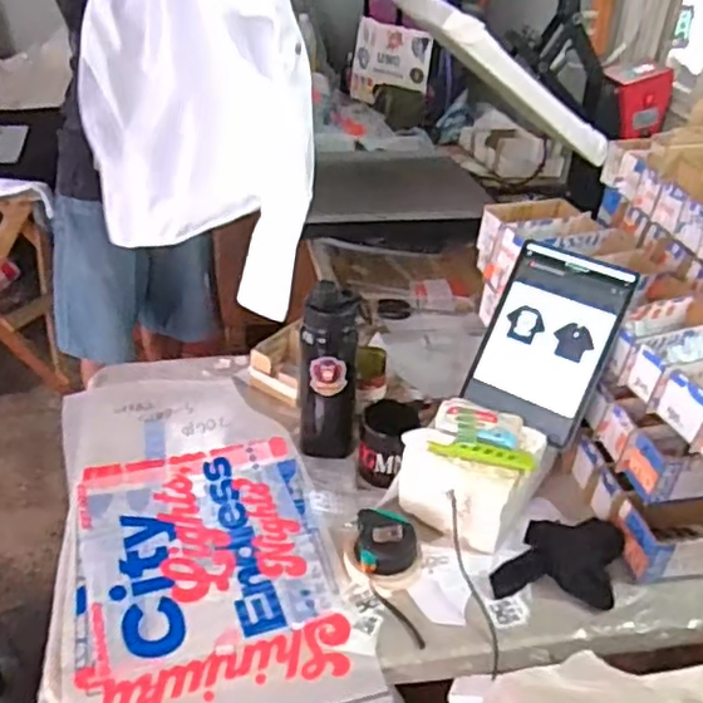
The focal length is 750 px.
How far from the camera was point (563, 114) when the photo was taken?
1.525 m

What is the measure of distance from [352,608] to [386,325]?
2.064 feet

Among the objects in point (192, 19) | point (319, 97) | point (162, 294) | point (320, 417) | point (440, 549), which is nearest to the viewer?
point (440, 549)

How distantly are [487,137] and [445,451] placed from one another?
4.903ft

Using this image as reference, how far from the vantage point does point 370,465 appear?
101.7 cm

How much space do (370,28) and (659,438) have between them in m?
1.924

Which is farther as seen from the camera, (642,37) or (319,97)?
(319,97)

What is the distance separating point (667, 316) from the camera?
103.1 centimetres

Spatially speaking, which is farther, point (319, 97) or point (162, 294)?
point (319, 97)

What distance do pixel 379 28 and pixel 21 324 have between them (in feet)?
4.729

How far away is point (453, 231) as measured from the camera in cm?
172.6

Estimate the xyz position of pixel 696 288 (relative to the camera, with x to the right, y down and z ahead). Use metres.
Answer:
(0.508, -0.093, 1.104)

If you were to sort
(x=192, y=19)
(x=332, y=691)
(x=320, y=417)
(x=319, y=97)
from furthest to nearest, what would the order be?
(x=319, y=97)
(x=192, y=19)
(x=320, y=417)
(x=332, y=691)

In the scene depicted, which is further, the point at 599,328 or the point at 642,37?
the point at 642,37

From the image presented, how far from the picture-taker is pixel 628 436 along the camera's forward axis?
93.9cm

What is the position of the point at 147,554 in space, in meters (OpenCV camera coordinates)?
(-0.249, 0.247, 0.913)

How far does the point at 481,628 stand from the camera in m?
0.854

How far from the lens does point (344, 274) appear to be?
5.199 ft

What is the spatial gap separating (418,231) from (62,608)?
1.166m

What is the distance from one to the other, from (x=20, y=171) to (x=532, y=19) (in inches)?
71.65

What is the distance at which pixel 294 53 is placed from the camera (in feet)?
3.785

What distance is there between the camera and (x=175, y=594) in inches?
34.13

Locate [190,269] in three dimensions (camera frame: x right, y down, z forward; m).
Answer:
(-0.402, -0.205, 1.865)
